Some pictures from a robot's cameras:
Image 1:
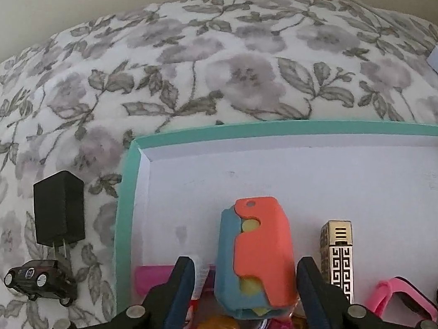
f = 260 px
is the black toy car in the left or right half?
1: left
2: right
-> 1
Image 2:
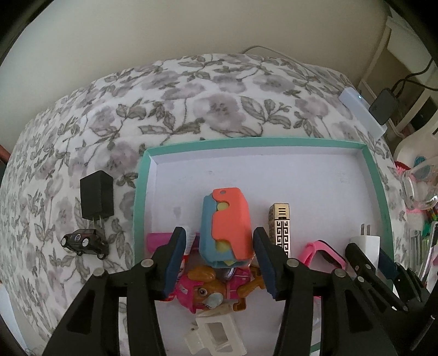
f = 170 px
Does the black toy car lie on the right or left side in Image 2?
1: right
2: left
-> 2
